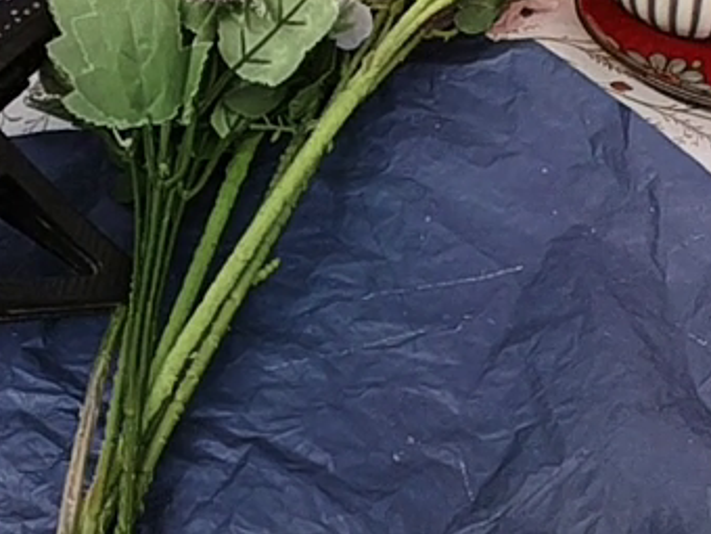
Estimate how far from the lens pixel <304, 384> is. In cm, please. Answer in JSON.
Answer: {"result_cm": 24.1}
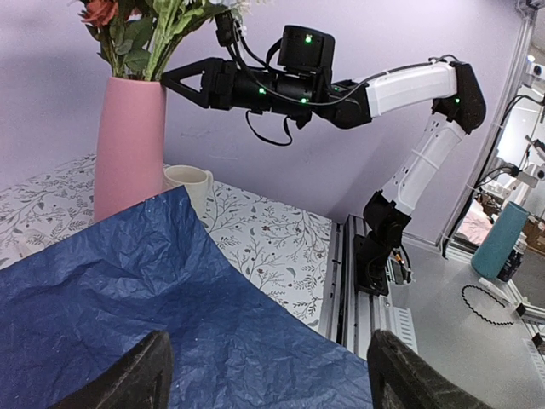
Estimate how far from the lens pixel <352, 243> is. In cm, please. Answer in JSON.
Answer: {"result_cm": 65.4}
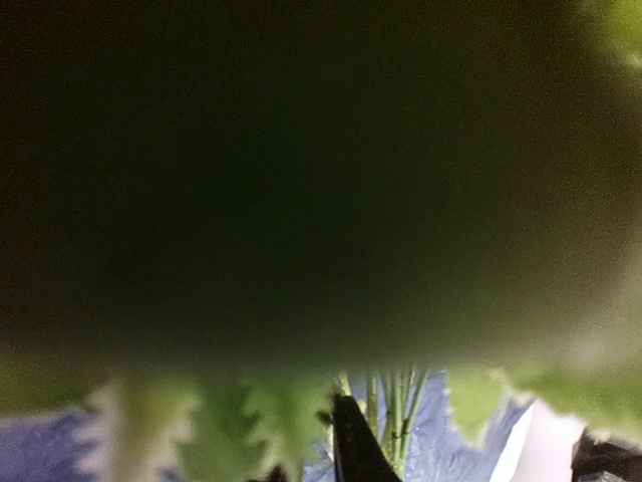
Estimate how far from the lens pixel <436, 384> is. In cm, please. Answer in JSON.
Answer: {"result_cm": 18.2}
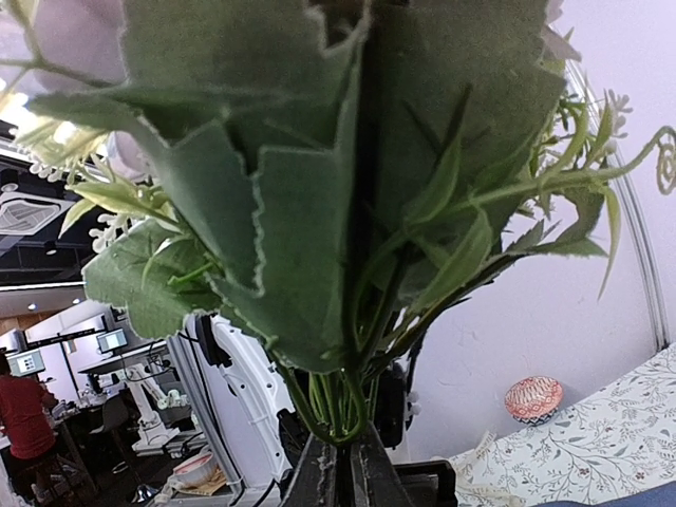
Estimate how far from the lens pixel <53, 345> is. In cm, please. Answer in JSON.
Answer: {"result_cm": 287.7}
